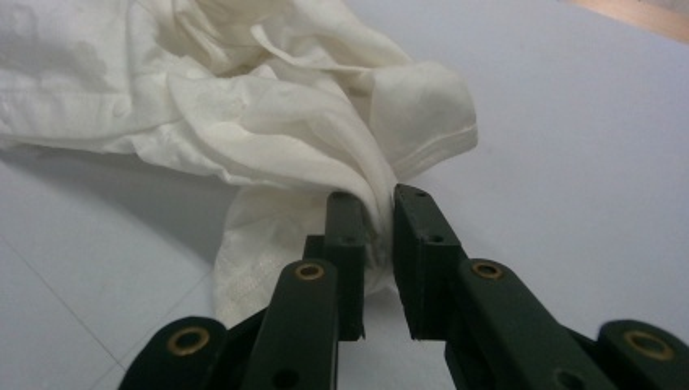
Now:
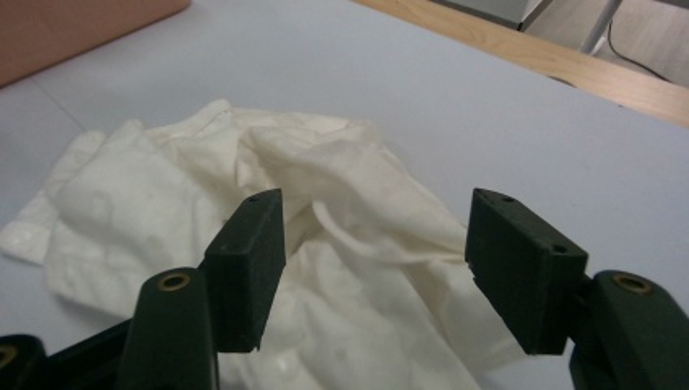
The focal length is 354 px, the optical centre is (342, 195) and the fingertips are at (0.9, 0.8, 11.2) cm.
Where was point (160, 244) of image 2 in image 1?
[91, 50]
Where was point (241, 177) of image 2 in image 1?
[177, 4]
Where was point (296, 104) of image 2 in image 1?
out of view
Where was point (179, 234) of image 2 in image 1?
[113, 42]
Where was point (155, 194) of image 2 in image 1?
[84, 7]
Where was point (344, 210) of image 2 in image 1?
[280, 25]
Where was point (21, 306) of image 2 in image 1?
out of view
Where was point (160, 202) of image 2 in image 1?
[89, 13]
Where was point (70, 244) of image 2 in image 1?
[2, 79]
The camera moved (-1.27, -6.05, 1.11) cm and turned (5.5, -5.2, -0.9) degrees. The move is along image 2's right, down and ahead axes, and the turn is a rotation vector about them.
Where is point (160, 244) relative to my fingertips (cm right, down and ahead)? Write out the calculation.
In image 1: (91, 50)
Lens distortion: small
With the camera's turn undone = (91, 50) rotated by (-5.5, 5.2, 0.9) degrees = (145, 92)
Parallax in y = 92 - 244 = -152 px
Pixels from centre = 92 - 195 = -103 px
Depth = (focal length × move down - pixels from centre × move ahead) / parallax = (354 × (-6.05) - (-103) × 1.11) / (-152) = (-2141.7 - (-114.33)) / (-152) = -2027.37 / (-152) = 13.3 cm
Right of the camera = (x - centre x) × depth / focal length = (160 - 342) × 13.3 / 354 = -6.8 cm
Down from the camera = (y - centre y) × depth / focal length = (244 - 195) × 13.3 / 354 = 1.8 cm
Offset = (right, down, depth) - fingertips = (-6.8, 1.8, 13.3) - (0.9, 0.8, 11.2) = (-7.7, 1.0, 2.1) cm
Would closing now pinch that exact spot? no
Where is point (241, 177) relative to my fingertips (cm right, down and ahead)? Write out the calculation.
In image 1: (177, 4)
Lens distortion: small
With the camera's turn undone = (177, 4) rotated by (-5.5, 5.2, 0.9) degrees = (223, 50)
Parallax in y = 50 - 177 = -127 px
Pixels from centre = 50 - 195 = -145 px
Depth = (focal length × move down - pixels from centre × move ahead) / parallax = (354 × (-6.05) - (-145) × 1.11) / (-127) = (-2141.7 - (-160.95)) / (-127) = -1980.75 / (-127) = 15.6 cm
Right of the camera = (x - centre x) × depth / focal length = (241 - 342) × 15.6 / 354 = -4.5 cm
Down from the camera = (y - centre y) × depth / focal length = (177 - 195) × 15.6 / 354 = -0.8 cm
Offset = (right, down, depth) - fingertips = (-4.5, -0.8, 15.6) - (0.9, 0.8, 11.2) = (-5.4, -1.6, 4.4) cm
Would closing now pinch that exact spot? no
